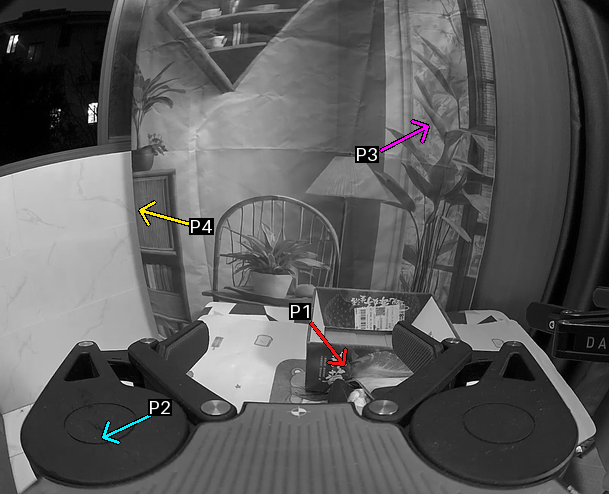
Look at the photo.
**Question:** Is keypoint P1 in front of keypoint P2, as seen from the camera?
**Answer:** No.

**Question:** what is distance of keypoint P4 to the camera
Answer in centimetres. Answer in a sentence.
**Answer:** The estimated depth of keypoint P4 from the camera is 94.5 centimetres.

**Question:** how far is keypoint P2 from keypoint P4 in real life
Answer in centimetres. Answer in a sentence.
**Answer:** The straight-line distance between keypoint P4 and keypoint P2 is 108.0 centimetres.

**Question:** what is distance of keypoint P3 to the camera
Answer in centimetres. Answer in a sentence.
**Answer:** From the viewpoint of this photo, keypoint P3 is 74.5 centimetres away.

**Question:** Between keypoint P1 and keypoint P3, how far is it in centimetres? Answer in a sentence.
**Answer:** A straight line from keypoint P3 to keypoint P1 would be 72.8 centimetres long.

